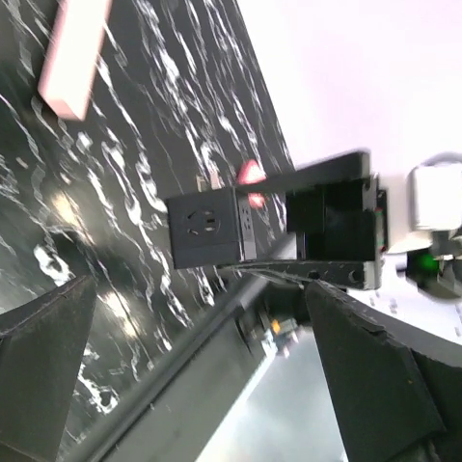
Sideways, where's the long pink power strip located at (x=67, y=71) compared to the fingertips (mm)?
149 mm left.
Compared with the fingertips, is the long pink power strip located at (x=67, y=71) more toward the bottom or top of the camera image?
Top.
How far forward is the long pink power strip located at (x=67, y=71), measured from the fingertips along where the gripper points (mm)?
About 312 mm.
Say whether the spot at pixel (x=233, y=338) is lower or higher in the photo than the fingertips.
Lower.
